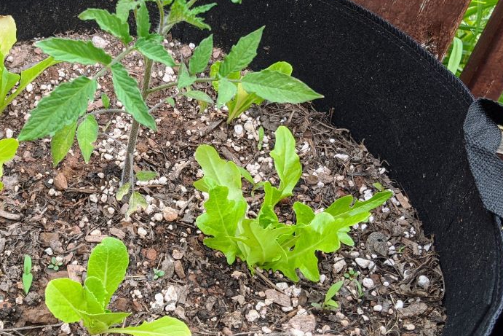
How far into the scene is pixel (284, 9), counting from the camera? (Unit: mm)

772

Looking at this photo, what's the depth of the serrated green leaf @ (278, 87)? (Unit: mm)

585

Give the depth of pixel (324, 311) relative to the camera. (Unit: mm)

657

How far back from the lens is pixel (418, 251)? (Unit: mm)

698

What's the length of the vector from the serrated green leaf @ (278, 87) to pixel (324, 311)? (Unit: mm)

180

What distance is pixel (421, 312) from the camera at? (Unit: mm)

655

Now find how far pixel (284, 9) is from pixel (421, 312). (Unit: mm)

277

